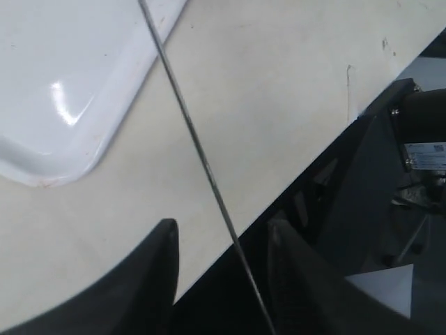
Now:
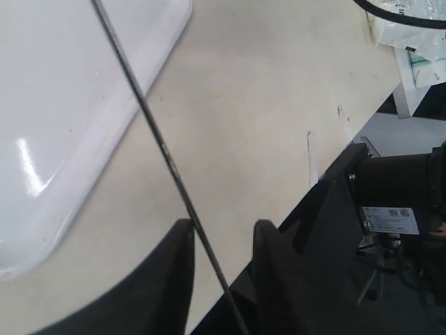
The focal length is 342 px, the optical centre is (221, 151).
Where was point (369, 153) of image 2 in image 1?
[416, 88]
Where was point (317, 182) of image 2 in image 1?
[356, 118]
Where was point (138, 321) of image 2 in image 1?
on the gripper
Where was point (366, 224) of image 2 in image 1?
[409, 162]
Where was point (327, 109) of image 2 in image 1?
[370, 41]
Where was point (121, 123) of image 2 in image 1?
[154, 49]
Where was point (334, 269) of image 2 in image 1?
[372, 207]
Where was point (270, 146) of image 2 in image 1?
[306, 79]
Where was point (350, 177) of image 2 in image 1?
[393, 113]
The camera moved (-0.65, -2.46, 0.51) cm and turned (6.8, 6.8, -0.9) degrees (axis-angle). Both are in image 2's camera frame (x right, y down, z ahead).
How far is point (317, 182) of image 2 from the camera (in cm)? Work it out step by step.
Same point in image 1: (356, 118)
Lens distortion: small
Without the rotation = (356, 118) rotated by (-6.8, -6.8, 0.9) degrees = (311, 161)
Shift in y = 161 - 182 = -21 px
Pixels from centre = 161 - 151 = 10 px
Depth = (focal length × move down - pixels from centre × move ahead) / shift = (342 × (-2.46) - 10 × 0.51) / (-21) = (-841.32 - 5.1) / (-21) = -846.42 / (-21) = 40.3 cm
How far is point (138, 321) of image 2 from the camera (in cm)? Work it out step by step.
Same point in image 1: it moves with the camera, so can't triangulate
Depth by eye ≈ 6.1 cm
